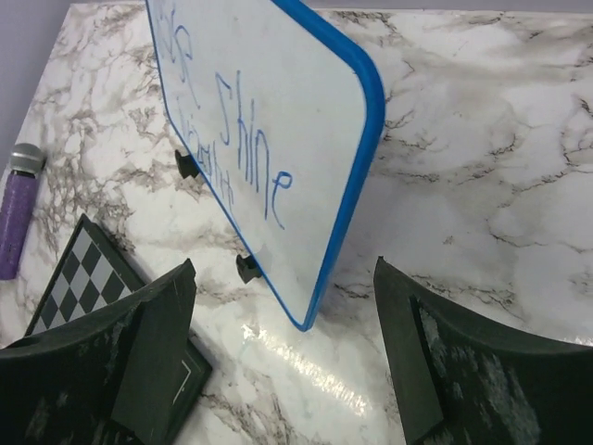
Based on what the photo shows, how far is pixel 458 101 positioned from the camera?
0.883ft

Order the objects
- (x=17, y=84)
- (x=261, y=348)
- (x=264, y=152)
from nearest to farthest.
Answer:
(x=264, y=152) → (x=261, y=348) → (x=17, y=84)

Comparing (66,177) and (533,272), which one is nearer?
(533,272)

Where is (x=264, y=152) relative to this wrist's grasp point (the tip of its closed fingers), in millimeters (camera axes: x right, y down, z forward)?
(-14, -62, 65)

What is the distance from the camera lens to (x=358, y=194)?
15.4 cm

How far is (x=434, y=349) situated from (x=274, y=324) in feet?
0.81

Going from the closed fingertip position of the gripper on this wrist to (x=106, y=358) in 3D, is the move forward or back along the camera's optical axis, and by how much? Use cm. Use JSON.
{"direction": "back", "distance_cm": 6.9}

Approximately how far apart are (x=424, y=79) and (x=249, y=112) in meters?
0.16

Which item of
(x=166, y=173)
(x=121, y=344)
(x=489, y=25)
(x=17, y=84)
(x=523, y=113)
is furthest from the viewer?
(x=17, y=84)

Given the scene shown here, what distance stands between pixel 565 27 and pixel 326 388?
1.000 feet

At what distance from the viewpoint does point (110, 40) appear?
613 millimetres

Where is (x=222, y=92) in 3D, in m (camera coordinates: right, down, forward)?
(-0.050, -0.087, 0.239)

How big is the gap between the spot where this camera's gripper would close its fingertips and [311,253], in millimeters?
60

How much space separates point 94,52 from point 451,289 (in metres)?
0.70

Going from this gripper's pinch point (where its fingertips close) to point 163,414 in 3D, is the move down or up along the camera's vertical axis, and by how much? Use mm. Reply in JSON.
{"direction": "down", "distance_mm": 40}

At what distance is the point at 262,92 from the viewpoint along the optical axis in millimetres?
191

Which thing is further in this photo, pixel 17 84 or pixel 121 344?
pixel 17 84

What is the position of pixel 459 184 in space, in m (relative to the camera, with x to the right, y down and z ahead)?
(0.114, -0.028, 0.257)

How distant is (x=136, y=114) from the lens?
51.6cm

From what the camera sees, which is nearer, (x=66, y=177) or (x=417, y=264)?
(x=417, y=264)

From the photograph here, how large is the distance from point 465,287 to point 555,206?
74 millimetres

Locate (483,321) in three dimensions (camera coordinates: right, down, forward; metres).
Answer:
(0.045, 0.024, 0.088)

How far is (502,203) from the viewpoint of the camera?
239mm

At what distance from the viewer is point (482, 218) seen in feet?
0.80

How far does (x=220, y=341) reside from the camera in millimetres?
348

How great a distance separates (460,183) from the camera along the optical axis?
0.26m

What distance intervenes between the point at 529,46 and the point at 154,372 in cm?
29.9
